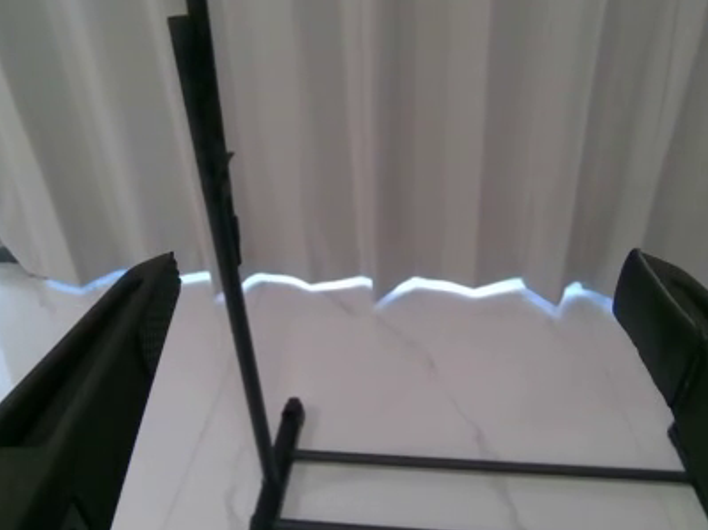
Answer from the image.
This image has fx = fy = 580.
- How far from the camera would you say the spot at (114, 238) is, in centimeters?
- 151.1 cm
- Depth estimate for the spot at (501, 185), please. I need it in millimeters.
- 1320 mm
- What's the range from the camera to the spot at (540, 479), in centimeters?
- 96.8 cm
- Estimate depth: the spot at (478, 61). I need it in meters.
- 1.186 m
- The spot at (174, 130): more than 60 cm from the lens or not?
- Yes
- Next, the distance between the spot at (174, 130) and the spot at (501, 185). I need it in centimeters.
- 75.3 cm
